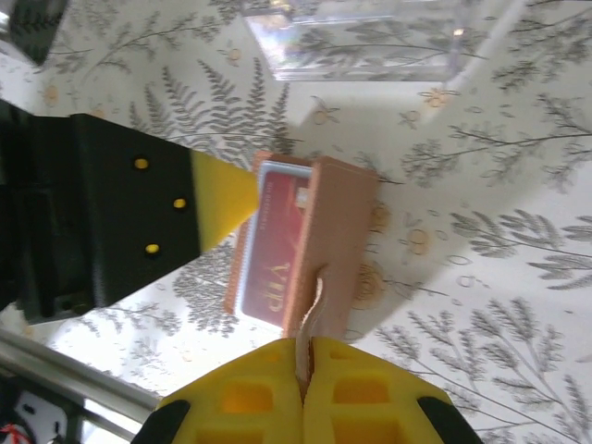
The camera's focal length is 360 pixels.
(1) Depth of the spot at (154, 188) from the viewer? Tell me briefly.
Solution: Estimated at 115mm.
(2) Depth of the spot at (400, 388) from the viewer? Tell me briefly.
Solution: Estimated at 66mm.
(3) Depth of the spot at (460, 357) from the viewer? Tell me briefly.
Solution: Estimated at 185mm.
(4) Depth of the spot at (359, 307) from the viewer? Tell me briefly.
Solution: Estimated at 204mm.
(5) Depth of the spot at (174, 173) from the viewer? Tell me briefly.
Solution: Estimated at 118mm.
